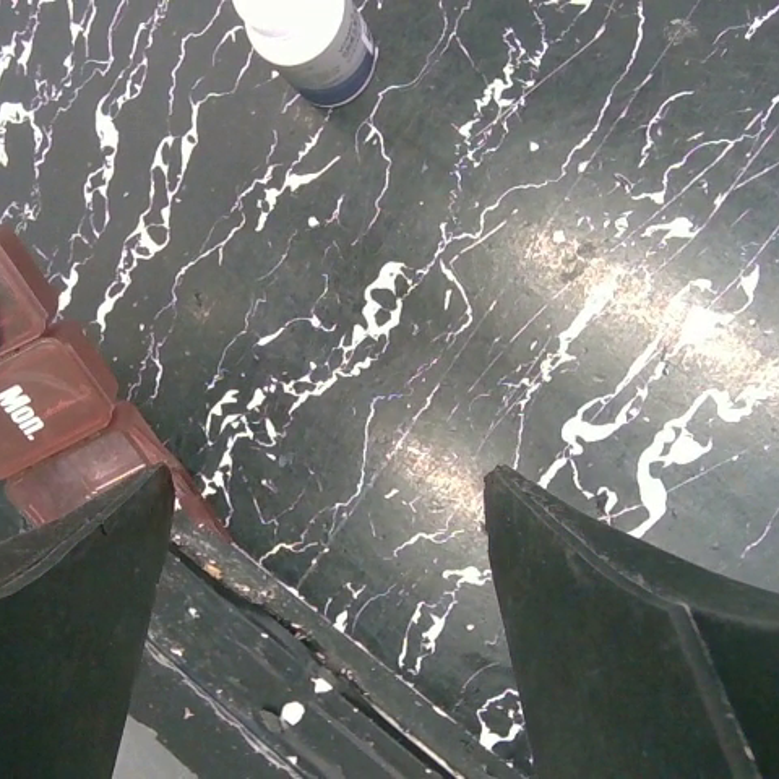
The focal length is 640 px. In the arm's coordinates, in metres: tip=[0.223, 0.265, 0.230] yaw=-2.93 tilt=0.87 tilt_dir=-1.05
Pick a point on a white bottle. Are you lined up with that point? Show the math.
White bottle: at (318, 44)
Where the gripper would land if lowered straight down: (462, 415)
Offset right in the picture ≈ -0.059 m
Offset up in the picture ≈ 0.177 m
Picture right, in the arm's axes = (cos(yaw), sin(yaw)) = (cos(-2.93), sin(-2.93)) = (-0.978, -0.210)
Picture up, in the arm's axes = (-sin(yaw), cos(yaw)) = (0.210, -0.978)
Move = offset right * picture right + offset up * picture up = -0.059 * (-0.978, -0.210) + 0.177 * (0.210, -0.978) = (0.095, -0.161) m
Goal = tip + move = (0.223, 0.265) + (0.095, -0.161) = (0.318, 0.104) m
Distance to move = sqrt(0.095^2 + (-0.161)^2) = 0.187 m
Lined up (within 0.02 m)? 0.187 >= 0.02, so no
